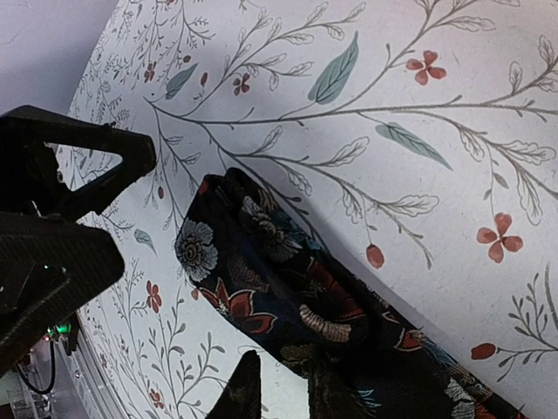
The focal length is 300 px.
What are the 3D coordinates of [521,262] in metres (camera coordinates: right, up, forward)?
(0.072, -0.016, 0.068)

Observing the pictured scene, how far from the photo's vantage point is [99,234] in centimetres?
6.1

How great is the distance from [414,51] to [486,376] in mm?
115

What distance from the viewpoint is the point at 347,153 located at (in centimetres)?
10.4

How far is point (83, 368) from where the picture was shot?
0.817ft

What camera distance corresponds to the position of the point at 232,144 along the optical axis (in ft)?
0.45

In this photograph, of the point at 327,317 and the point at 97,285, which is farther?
the point at 327,317

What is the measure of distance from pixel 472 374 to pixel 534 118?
0.08 m

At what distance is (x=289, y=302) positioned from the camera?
8.3 cm

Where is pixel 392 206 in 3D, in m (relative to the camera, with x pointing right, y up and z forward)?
(0.037, 0.000, 0.093)

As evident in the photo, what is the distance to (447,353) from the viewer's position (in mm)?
77

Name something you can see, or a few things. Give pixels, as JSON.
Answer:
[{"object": "tie", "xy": [262, 271]}]

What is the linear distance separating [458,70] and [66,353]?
429mm

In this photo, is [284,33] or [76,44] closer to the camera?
[284,33]

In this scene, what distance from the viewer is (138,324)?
177mm

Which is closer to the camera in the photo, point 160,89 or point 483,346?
point 483,346

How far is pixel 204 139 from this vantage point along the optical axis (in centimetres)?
15.0

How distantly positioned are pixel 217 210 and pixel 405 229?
0.212 ft
